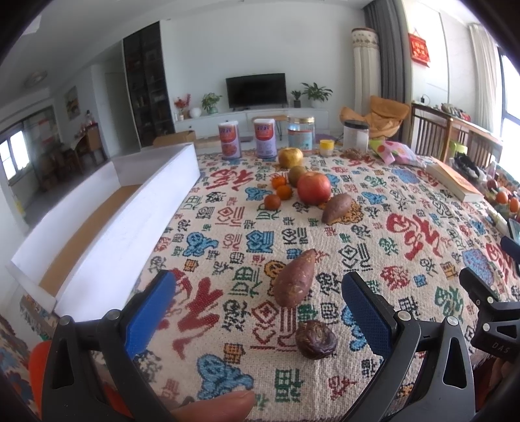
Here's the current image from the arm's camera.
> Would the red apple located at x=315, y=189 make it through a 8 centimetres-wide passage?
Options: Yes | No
Yes
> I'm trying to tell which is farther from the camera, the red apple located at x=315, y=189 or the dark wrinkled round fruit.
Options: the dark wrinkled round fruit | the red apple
the red apple
